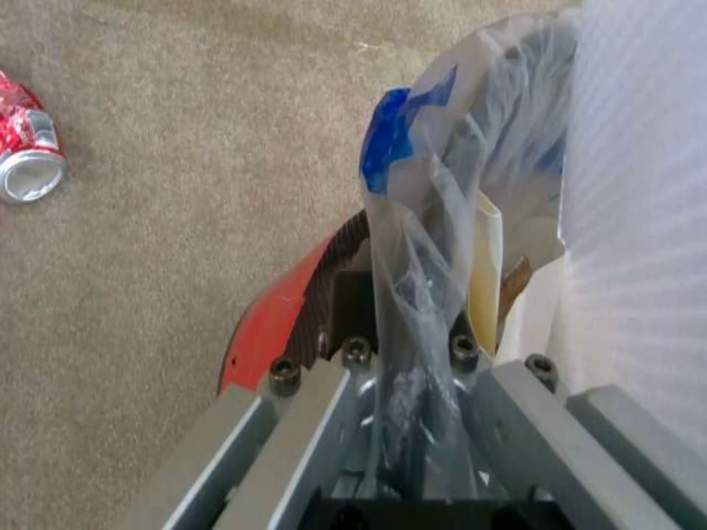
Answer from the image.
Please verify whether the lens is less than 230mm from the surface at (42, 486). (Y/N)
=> N
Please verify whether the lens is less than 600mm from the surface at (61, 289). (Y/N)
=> Y
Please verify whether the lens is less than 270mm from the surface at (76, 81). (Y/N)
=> N
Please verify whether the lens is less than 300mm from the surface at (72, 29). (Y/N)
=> N
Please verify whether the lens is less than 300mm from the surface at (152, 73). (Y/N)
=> N
